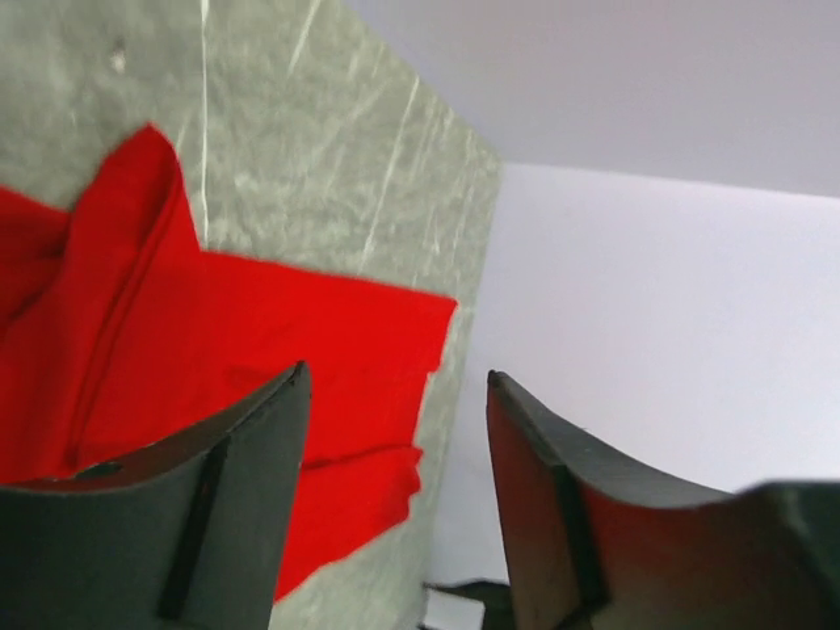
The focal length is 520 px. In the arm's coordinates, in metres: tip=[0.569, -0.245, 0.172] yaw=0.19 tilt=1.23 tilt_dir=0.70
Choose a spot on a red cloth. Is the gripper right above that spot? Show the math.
Red cloth: pixel (135, 331)
Where the gripper would land: (89, 310)
Error right in the image ≈ 0.019 m
Error up in the image ≈ -0.017 m
Image right, in the arm's axes = (cos(yaw), sin(yaw)) = (cos(0.19), sin(0.19)) = (0.982, 0.189)
Image up, in the arm's axes = (-sin(yaw), cos(yaw)) = (-0.189, 0.982)
Move = error right × image right + error up × image up = 0.019 × (0.982, 0.189) + (-0.017) × (-0.189, 0.982) = (0.022, -0.013) m
Target = tip + move = (0.569, -0.245) + (0.022, -0.013) = (0.591, -0.258) m
Distance to move = √(0.022² + (-0.013)²) = 0.026 m
Lined up (within 0.02 m)? 0.026 ≥ 0.02, so no
